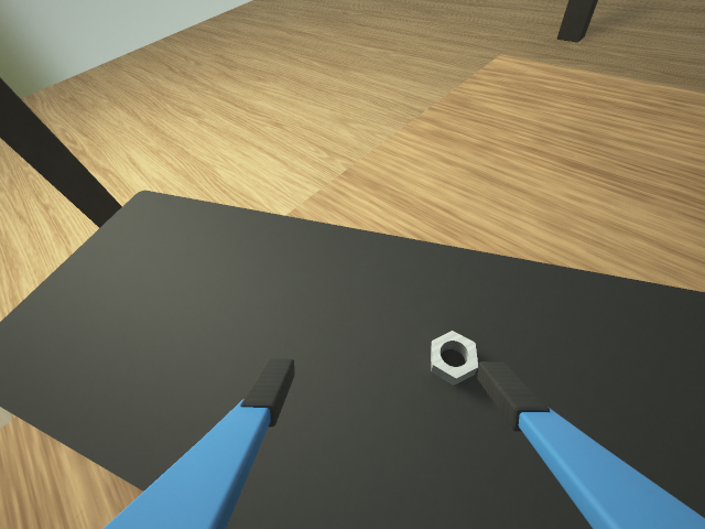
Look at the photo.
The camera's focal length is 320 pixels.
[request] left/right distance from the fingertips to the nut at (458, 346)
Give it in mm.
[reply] About 53 mm to the right.
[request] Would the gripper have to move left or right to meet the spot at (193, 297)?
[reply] That's left.
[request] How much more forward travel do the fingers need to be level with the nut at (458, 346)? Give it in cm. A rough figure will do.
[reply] About 8 cm along the axis.
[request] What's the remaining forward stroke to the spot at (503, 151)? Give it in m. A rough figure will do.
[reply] 0.23 m or so.
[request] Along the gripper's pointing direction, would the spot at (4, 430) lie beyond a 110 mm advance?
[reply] nope
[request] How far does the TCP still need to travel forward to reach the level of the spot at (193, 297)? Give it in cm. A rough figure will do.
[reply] Around 14 cm to go.
